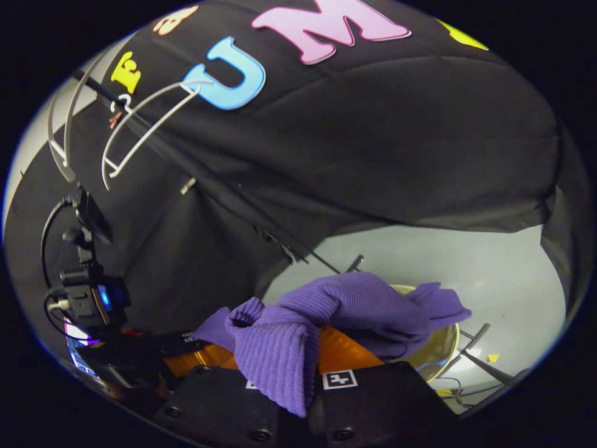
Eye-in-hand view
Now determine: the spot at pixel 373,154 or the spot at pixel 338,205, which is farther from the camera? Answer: The spot at pixel 338,205.
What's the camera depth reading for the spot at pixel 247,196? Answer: Approx. 38.1 in.
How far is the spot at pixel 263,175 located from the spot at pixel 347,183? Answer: Approx. 14.6 in.
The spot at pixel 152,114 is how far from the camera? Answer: Approx. 23.0 in.
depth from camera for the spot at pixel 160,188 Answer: Approx. 32.5 in.
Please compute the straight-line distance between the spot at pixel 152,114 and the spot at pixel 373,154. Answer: Approx. 38.0 in.
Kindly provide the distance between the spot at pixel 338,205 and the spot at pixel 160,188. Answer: Approx. 35.3 in.
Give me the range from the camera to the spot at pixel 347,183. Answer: Approx. 29.7 in.
